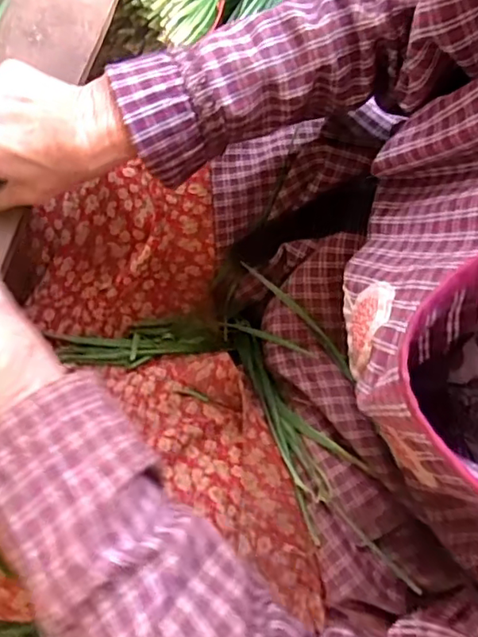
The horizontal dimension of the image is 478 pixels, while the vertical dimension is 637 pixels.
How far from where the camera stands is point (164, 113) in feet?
0.992

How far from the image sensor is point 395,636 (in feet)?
0.950

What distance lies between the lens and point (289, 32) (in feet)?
1.009

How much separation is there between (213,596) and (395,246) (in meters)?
0.203

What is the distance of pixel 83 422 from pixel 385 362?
14.6cm

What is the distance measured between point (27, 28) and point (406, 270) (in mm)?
308

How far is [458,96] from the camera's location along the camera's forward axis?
0.909ft

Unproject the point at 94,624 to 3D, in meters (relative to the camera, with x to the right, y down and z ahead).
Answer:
(-0.065, 0.123, 0.280)

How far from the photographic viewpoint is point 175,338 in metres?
0.515

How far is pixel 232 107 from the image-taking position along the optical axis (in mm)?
317

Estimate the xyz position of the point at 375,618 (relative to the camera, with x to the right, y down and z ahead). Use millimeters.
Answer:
(86, 184, 449)

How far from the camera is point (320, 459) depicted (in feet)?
1.459

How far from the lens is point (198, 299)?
508 millimetres

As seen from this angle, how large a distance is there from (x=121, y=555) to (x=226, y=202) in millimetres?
269

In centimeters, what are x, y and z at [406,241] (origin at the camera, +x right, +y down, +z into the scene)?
(9.6, -5.0, 33.6)

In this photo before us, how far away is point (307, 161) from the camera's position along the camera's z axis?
0.436 m

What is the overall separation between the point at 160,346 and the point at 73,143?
0.246 m
